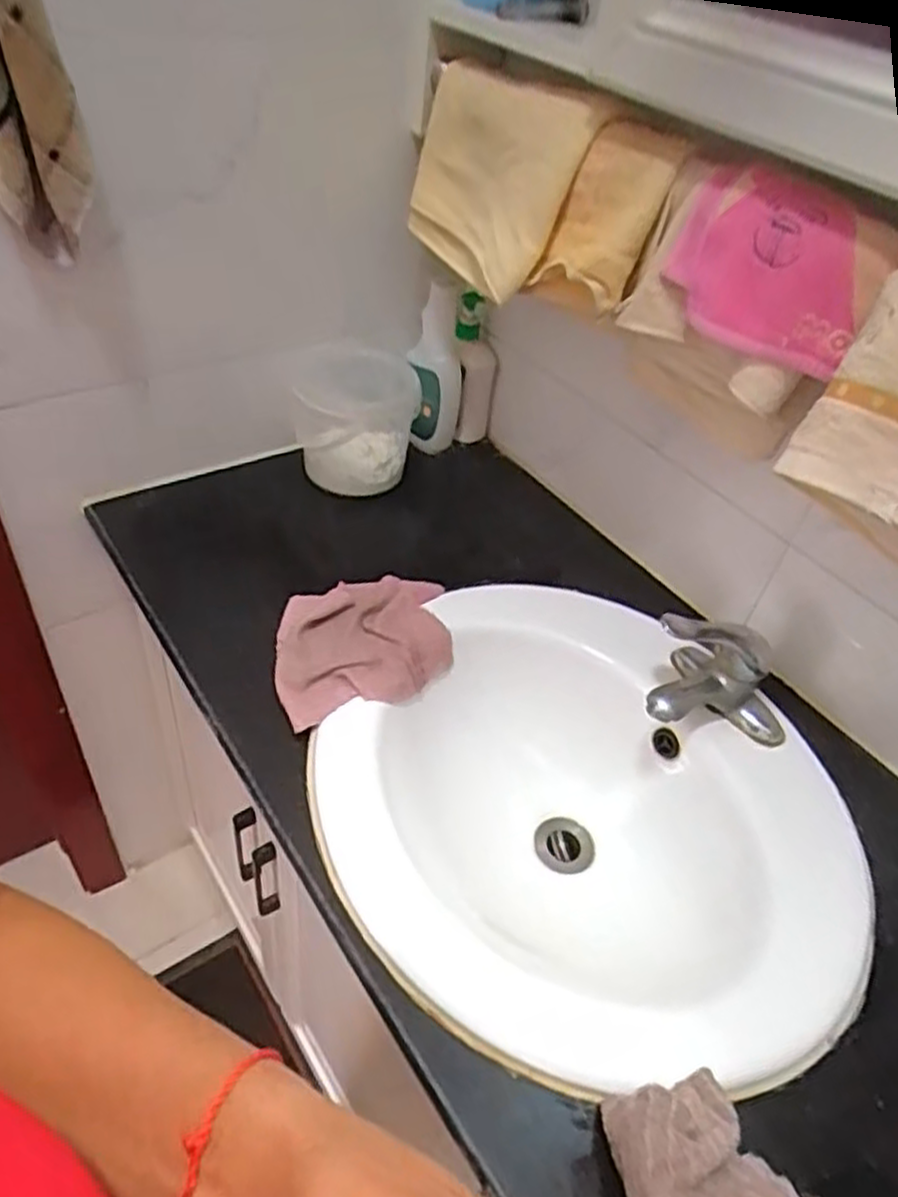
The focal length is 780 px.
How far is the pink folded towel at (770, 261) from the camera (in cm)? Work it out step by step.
Opposite edges: (664, 260), (854, 334)
Actual size ≈ 14.5 cm
Apparent size = √((854 - 664)² + (334 - 260)²) = 204 px
Distance from the camera = focal length · actual size / apparent size = 780 · 14.5 / 204 = 55.4 cm
